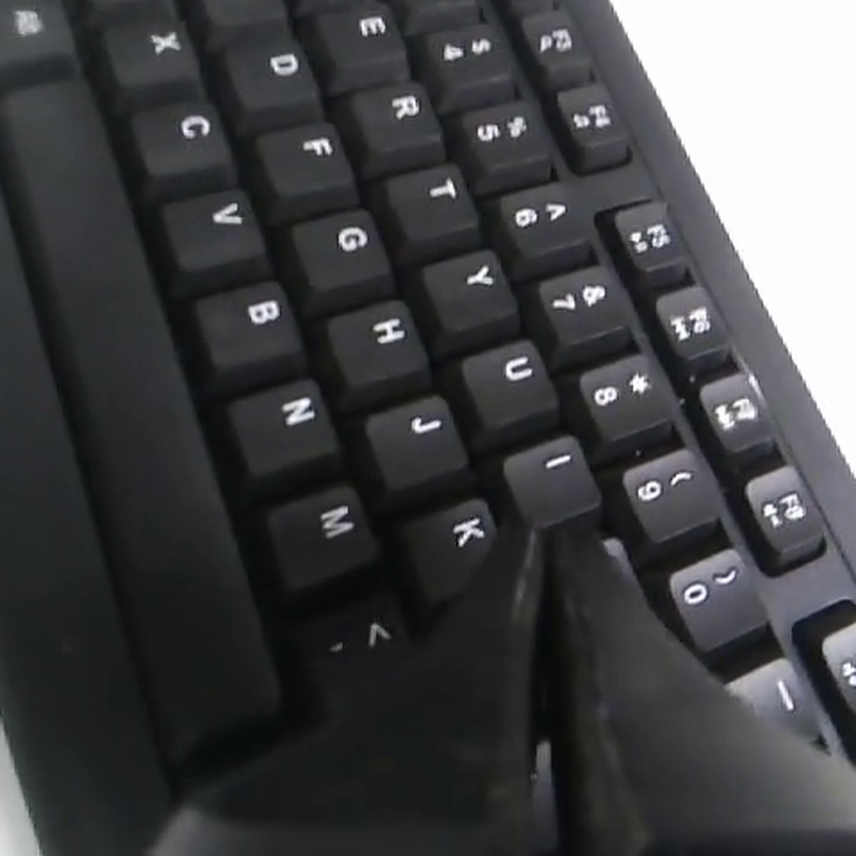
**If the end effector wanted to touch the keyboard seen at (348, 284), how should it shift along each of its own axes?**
3.3 centimetres left / 3.8 centimetres up / 4.9 centimetres forward

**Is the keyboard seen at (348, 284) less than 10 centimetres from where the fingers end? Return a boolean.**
True

